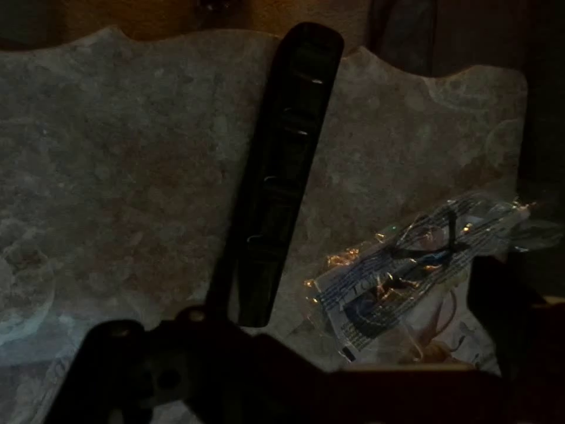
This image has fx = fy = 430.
Point (425, 300) sits 41 centimeters from the camera.
From the lens, point (304, 231) is about 36 centimeters away.
Point (99, 171) and point (472, 172) differ in depth, and the closer of them is point (99, 171).
The camera depth at the remote at (284, 170) is 31 centimeters.
The estimated depth of point (508, 35) from the camera is 45 centimeters.
Point (113, 47) appears at a camera distance of 28 centimeters.
Point (79, 298) appears at a camera distance of 31 centimeters.
The remote at (284, 170) lies at a distance from point (472, 172) of about 20 centimeters.
